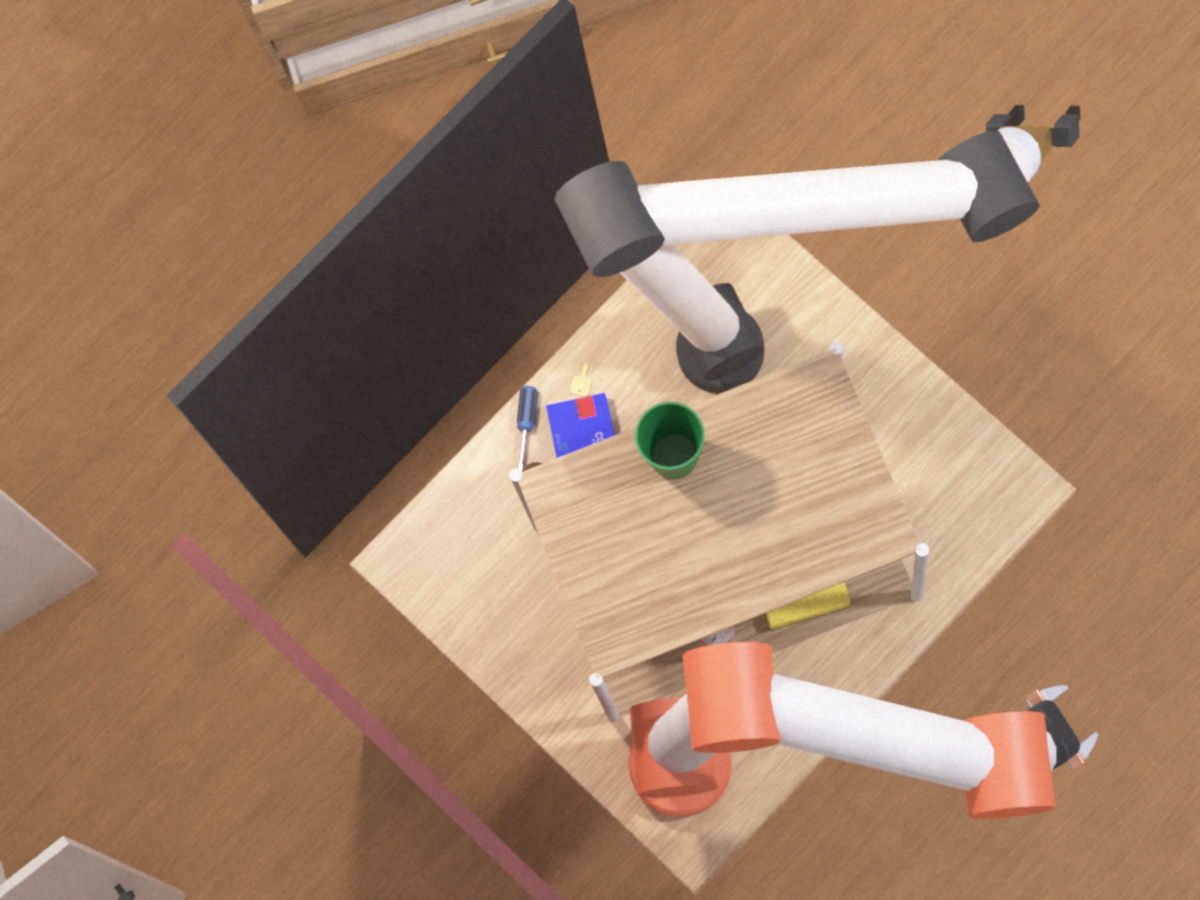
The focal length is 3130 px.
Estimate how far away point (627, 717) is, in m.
3.958
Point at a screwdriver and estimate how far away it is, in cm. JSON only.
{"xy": [526, 416], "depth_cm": 403.5}
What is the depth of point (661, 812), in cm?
391.3
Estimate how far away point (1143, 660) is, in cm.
477.6
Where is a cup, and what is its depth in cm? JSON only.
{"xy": [670, 439], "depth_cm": 373.1}
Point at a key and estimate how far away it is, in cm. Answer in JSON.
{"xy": [581, 383], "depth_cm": 406.0}
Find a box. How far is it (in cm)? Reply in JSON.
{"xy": [579, 423], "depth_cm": 402.2}
